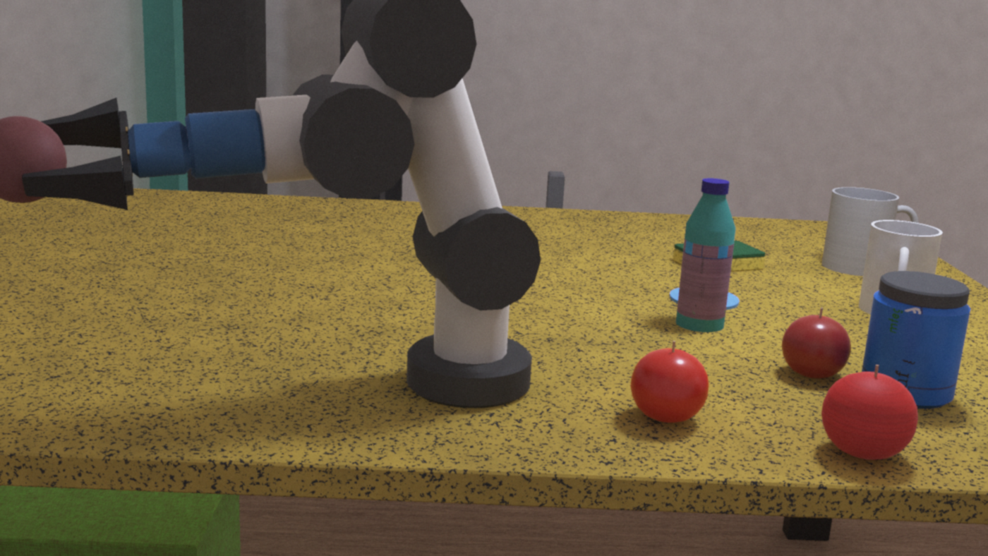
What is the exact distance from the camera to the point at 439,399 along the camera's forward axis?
96.2 centimetres

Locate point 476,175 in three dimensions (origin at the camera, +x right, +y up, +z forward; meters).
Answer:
(-0.015, 0.090, 0.922)

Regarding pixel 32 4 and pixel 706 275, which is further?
pixel 32 4

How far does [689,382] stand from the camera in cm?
92.3

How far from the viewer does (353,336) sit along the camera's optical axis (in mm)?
1128

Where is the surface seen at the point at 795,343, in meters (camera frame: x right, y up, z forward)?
(0.302, -0.066, 1.059)

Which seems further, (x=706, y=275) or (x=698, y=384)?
(x=706, y=275)

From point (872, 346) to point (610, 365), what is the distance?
0.256 meters

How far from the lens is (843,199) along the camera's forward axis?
146.1 centimetres

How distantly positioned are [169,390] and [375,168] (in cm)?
29.8

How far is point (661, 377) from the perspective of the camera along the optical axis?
0.924 m

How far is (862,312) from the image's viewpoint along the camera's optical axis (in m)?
1.305

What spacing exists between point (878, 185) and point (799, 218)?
368 mm

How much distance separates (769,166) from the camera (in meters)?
4.299

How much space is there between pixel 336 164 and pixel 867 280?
0.750 m

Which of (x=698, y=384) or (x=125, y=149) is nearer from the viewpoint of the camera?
(x=125, y=149)

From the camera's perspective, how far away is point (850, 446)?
0.881m
